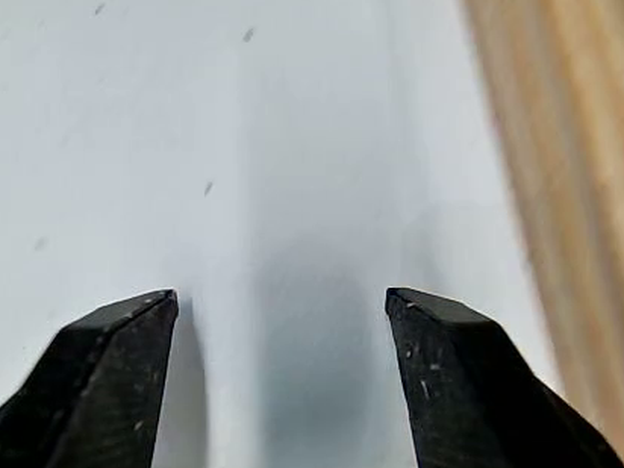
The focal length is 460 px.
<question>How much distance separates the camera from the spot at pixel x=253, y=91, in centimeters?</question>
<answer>13.1 cm</answer>
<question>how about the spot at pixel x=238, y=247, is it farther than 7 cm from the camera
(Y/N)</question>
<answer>Y</answer>
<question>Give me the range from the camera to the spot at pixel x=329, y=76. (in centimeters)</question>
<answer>13.4 cm</answer>
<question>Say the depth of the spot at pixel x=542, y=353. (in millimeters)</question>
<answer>100 mm</answer>
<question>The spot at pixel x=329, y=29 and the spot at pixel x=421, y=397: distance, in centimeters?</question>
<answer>10.6 cm</answer>
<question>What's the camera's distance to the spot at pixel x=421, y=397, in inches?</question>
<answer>3.3 in</answer>
